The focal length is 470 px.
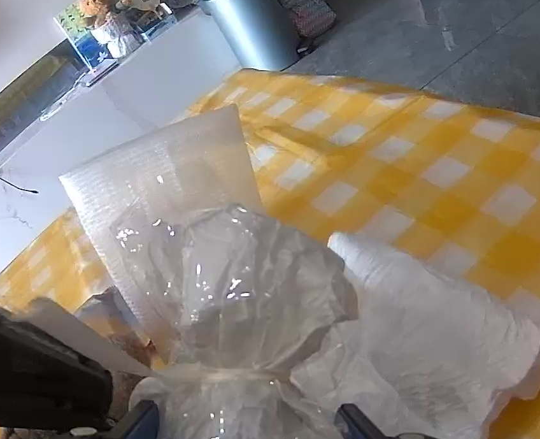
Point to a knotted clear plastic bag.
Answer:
[237, 317]

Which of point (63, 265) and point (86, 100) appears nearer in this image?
point (63, 265)

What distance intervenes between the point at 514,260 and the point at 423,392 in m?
0.117

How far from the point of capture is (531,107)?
934 millimetres

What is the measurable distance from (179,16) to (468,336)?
170.8cm

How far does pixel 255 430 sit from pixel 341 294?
0.142ft

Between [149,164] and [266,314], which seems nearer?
[266,314]

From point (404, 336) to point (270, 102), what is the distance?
0.374 metres

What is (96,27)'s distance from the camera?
61.28 inches

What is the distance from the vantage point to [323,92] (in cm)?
47.8

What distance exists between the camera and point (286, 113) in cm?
47.9

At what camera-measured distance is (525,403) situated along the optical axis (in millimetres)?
181

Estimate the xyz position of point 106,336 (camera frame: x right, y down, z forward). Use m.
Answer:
(-0.115, 0.079, 0.315)

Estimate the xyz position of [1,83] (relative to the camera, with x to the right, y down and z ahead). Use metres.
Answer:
(-0.971, -0.542, 1.527)

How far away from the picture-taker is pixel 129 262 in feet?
0.688

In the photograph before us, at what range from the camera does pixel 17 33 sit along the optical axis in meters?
1.491

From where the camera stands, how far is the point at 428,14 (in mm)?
1487

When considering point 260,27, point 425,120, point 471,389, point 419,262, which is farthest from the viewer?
point 260,27
